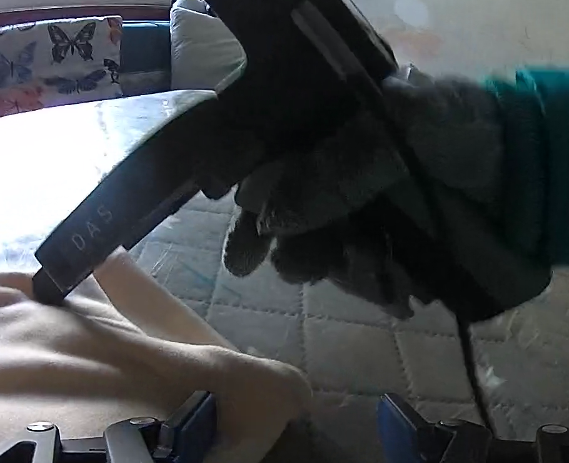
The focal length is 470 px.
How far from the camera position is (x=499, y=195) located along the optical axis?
0.161m

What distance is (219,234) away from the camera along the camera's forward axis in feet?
1.076

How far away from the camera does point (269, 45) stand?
13.4 centimetres

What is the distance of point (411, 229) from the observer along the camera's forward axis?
0.166m

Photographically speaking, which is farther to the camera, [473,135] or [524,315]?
[524,315]

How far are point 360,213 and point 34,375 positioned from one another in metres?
0.133

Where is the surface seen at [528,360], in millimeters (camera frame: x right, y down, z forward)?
(151, 76, 251)

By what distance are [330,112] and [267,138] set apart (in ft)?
0.072

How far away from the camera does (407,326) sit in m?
0.264

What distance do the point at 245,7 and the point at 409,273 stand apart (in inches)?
4.43

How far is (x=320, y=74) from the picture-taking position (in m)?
0.135

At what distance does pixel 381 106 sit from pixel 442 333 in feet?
0.579

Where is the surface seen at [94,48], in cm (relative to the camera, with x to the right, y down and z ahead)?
(-79.3, -78.7, 172.8)

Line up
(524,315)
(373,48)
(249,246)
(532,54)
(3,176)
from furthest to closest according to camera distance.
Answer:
1. (532,54)
2. (3,176)
3. (524,315)
4. (249,246)
5. (373,48)

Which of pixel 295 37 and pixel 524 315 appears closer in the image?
pixel 295 37

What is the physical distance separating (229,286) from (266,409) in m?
0.123

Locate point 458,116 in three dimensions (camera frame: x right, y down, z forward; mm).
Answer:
(59, -41, 149)

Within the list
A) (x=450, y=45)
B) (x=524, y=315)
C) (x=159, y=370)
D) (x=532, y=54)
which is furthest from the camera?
(x=450, y=45)

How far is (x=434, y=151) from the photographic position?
0.490 feet

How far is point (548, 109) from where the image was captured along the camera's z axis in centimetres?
15.2

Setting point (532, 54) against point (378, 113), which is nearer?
point (378, 113)

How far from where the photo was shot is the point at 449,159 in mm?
151

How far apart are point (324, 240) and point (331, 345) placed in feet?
0.285
